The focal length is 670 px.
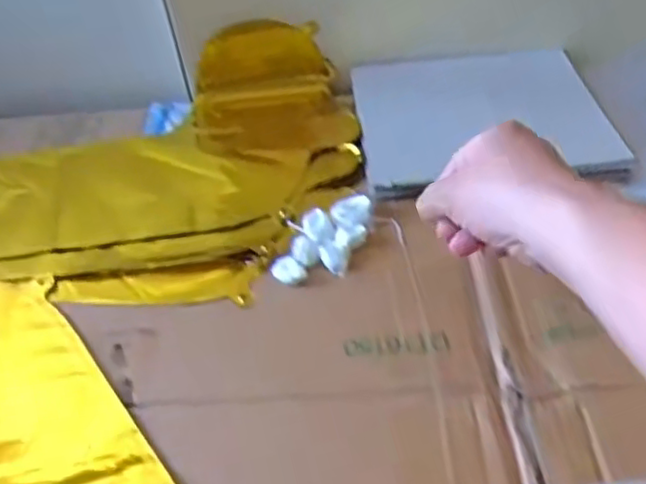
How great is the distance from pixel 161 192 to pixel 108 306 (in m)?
0.113

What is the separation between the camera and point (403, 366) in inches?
15.59

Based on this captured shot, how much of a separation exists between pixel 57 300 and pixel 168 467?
0.157 m

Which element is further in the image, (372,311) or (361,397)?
(372,311)

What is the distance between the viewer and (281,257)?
463 millimetres

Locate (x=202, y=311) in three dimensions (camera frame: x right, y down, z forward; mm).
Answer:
(-80, 46, 439)

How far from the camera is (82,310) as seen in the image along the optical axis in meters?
0.444

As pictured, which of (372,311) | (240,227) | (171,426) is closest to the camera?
(171,426)

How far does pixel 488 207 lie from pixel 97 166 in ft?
1.148

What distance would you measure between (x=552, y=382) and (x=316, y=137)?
28.0 cm

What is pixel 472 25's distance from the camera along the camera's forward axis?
743mm

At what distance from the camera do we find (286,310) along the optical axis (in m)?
0.433

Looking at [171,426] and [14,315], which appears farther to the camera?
[14,315]

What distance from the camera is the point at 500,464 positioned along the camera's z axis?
1.149 feet

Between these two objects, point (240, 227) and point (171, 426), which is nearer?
point (171, 426)

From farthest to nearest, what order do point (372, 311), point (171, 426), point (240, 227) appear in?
point (240, 227)
point (372, 311)
point (171, 426)

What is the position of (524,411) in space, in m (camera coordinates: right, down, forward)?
(0.112, 0.094, 0.370)

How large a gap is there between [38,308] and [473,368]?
286 mm

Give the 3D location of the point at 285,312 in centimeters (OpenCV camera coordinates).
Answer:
(-2.4, 4.6, 43.1)

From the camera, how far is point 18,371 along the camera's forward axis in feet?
1.338

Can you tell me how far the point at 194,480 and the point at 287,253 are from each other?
16.8 centimetres

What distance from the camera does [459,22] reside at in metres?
0.749

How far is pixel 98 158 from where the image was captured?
22.08 inches
